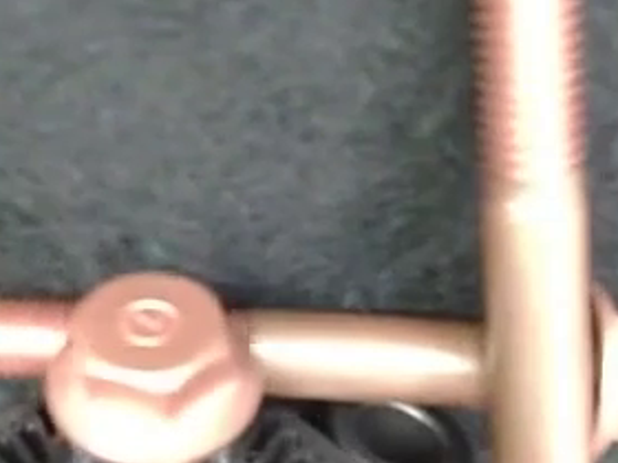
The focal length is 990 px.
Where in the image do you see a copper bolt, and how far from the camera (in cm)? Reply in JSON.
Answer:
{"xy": [146, 389], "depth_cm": 9.5}

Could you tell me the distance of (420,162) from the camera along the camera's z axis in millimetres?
112

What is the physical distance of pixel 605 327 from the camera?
0.352 ft

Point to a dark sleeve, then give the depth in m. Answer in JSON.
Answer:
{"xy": [396, 446], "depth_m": 0.115}

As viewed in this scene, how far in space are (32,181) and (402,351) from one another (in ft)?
0.150

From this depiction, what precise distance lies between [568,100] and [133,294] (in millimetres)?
47

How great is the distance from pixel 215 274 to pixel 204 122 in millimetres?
19

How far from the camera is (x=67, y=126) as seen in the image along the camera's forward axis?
10.8 cm

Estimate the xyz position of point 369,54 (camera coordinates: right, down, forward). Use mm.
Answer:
(6, -19, 106)

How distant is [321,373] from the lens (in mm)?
112

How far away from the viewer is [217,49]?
0.346 feet

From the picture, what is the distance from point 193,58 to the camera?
0.106 meters

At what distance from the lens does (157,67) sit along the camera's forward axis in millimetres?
106

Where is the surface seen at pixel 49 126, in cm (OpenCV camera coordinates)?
(-2.8, -1.1, 10.8)

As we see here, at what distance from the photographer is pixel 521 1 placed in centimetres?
9.6
